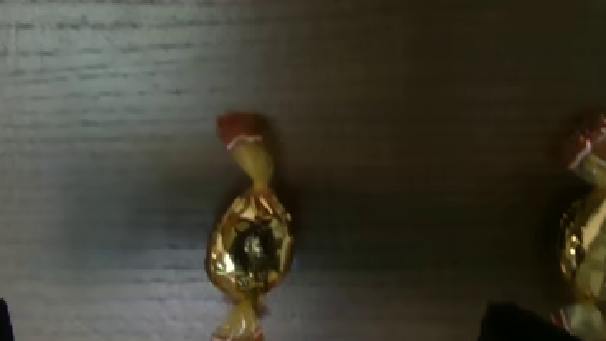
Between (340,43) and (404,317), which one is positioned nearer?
(340,43)

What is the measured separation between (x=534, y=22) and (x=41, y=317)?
14.5cm

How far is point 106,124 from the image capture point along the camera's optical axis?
12.8 centimetres

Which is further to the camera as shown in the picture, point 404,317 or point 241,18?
point 404,317

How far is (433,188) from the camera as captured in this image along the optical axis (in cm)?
13.8

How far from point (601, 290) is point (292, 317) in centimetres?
7.4

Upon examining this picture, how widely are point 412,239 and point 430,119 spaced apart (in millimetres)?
31

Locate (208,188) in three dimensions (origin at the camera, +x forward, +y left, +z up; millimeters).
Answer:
(134, 24, -4)

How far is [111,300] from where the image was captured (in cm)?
14.1

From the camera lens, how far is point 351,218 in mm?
139

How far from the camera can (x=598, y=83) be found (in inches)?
5.28

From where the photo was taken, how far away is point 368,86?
5.13 inches

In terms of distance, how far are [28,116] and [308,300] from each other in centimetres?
8.5

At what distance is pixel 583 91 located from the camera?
0.134 metres

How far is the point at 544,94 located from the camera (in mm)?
134

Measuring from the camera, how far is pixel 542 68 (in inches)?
5.20

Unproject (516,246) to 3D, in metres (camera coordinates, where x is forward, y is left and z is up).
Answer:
(0.144, -0.054, -0.019)

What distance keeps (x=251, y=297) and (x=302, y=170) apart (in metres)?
0.033

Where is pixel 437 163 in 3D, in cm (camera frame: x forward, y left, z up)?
(13.7, -3.3, 0.2)

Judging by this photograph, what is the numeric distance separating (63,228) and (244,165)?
50 mm
